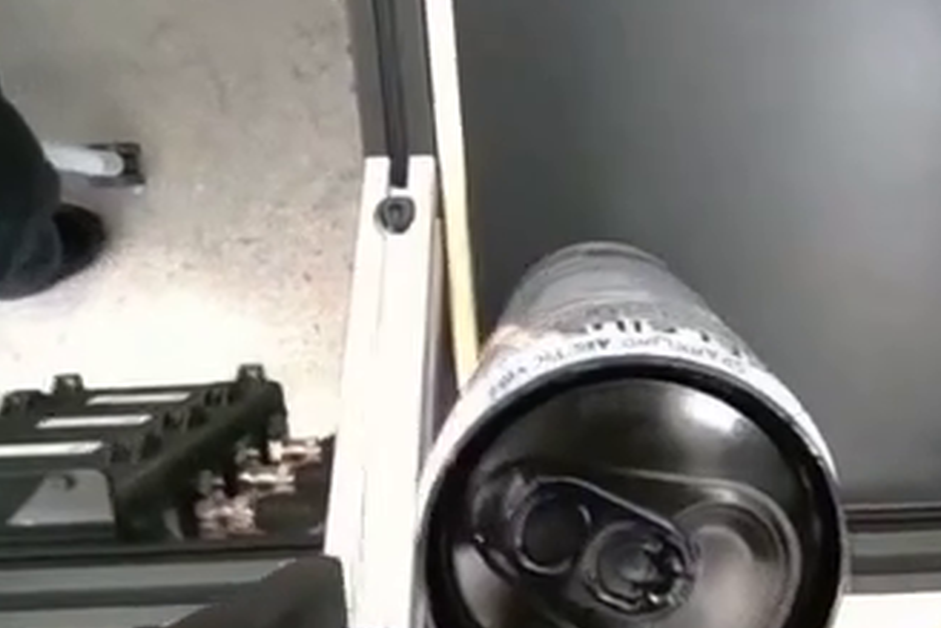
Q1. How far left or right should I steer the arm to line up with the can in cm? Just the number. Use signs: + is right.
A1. -0.2

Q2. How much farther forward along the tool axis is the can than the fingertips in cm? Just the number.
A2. 0.5

